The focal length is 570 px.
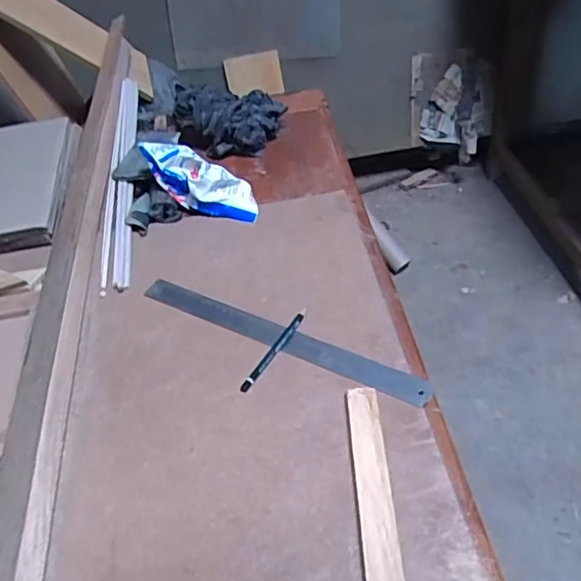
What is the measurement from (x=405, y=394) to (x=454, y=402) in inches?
35.52

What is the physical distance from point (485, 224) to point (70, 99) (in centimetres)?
124.8

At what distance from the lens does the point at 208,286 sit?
638mm

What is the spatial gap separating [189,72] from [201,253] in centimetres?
109.4

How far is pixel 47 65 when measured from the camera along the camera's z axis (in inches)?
48.73

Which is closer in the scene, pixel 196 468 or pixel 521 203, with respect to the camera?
pixel 196 468

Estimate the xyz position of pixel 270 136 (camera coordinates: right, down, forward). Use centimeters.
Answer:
(-2.9, -22.8, 84.5)

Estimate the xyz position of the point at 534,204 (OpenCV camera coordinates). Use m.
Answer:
(0.709, -0.249, 1.661)

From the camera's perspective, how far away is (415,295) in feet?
5.238

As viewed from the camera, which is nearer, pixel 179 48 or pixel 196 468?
pixel 196 468

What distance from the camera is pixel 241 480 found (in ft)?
1.556

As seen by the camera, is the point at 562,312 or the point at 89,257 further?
the point at 562,312

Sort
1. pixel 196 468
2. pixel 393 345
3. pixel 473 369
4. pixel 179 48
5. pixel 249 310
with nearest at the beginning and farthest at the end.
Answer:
pixel 196 468 → pixel 393 345 → pixel 249 310 → pixel 473 369 → pixel 179 48

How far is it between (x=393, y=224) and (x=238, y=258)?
1.199 m

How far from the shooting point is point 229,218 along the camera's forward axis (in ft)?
2.360

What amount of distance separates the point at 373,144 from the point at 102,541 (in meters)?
1.560

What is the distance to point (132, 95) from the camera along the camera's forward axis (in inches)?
37.26

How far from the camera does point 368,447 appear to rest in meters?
0.472

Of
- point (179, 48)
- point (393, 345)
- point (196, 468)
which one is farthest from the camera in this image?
point (179, 48)

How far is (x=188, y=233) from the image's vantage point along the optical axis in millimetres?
713

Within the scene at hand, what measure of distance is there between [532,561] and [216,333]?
894 millimetres

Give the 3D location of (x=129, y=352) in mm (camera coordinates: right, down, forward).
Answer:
(-164, 63, 583)

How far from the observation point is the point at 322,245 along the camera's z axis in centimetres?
66.0
